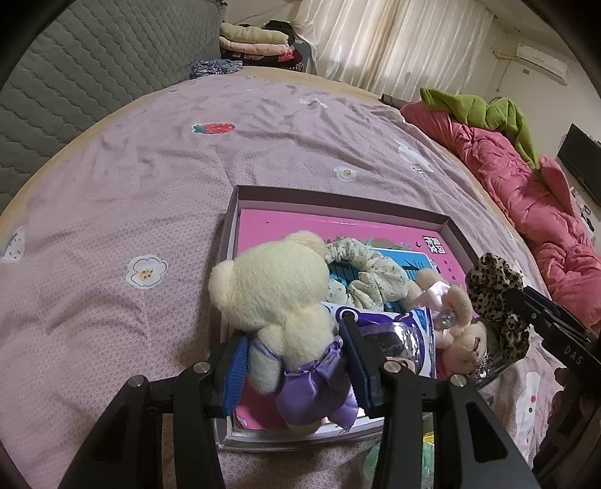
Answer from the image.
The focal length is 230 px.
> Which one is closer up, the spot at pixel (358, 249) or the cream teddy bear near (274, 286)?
the cream teddy bear near (274, 286)
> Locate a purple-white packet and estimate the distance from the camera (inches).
(394, 331), 5.2 inches
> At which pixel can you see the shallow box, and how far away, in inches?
(338, 199), 10.0 inches
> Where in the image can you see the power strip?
I don't see any power strip in this image.
